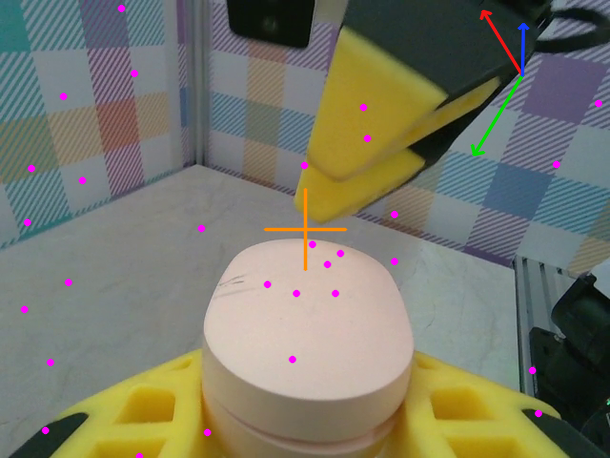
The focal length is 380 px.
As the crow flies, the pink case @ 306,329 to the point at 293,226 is 63.7 centimeters.
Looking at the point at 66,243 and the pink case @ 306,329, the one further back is the point at 66,243.
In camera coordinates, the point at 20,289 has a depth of 47.9 centimeters.
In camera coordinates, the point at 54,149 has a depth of 60.3 centimeters.
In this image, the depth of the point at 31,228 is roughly 60.4 centimeters.
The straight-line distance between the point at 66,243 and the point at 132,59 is 35.9 centimeters.
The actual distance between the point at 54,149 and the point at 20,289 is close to 24.5 centimeters.
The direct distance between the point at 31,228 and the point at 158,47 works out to 41.3 centimeters.
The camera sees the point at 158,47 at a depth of 73.3 centimeters.
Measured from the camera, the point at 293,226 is 70.0 centimeters away.
